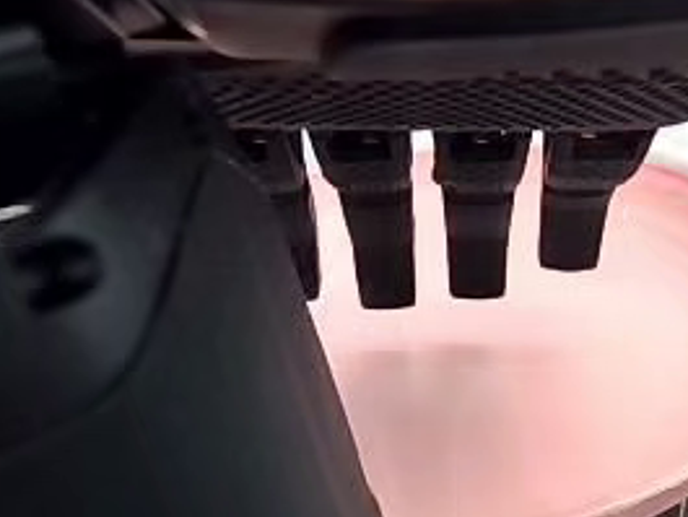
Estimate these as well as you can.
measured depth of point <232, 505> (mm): 60
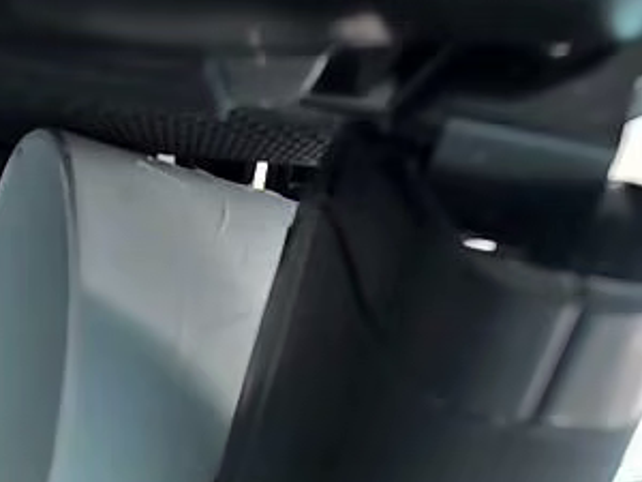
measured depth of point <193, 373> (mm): 93
